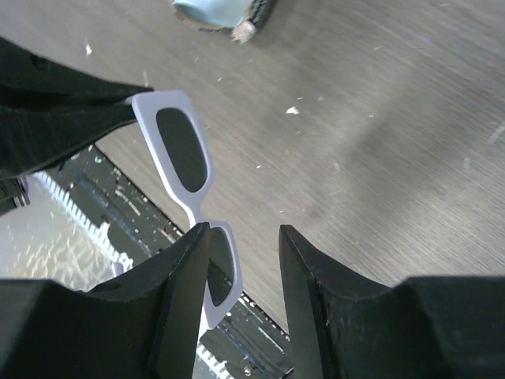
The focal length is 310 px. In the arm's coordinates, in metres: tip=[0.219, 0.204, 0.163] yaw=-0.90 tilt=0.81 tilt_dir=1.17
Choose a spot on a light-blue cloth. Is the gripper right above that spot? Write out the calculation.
Light-blue cloth: at (223, 13)
Spot straight below the gripper: (320, 185)
Offset right in the picture ≈ -0.081 m
Offset up in the picture ≈ 0.147 m
Picture right, in the arm's axes = (cos(yaw), sin(yaw)) = (cos(-0.90), sin(-0.90)) = (0.622, -0.783)
Picture up, in the arm's axes = (-sin(yaw), cos(yaw)) = (0.783, 0.622)
Move = offset right × picture right + offset up × picture up = -0.081 × (0.622, -0.783) + 0.147 × (0.783, 0.622) = (0.065, 0.155) m
Goal = tip + move = (0.219, 0.204) + (0.065, 0.155) = (0.284, 0.359) m
Length of the move = √(0.065² + 0.155²) = 0.168 m
Lined up (within 0.02 m)? 0.168 ≥ 0.02, so no
